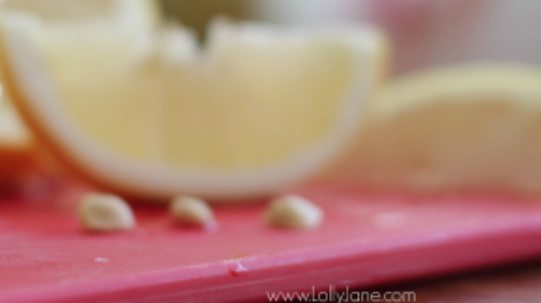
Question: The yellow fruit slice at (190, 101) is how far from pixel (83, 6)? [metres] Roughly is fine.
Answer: 0.06m

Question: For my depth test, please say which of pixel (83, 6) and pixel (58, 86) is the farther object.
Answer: pixel (83, 6)

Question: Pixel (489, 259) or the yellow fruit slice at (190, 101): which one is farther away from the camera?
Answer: the yellow fruit slice at (190, 101)

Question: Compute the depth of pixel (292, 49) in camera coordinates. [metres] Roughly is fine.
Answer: 0.34m

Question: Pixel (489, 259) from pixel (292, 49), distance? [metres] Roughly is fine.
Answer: 0.09m

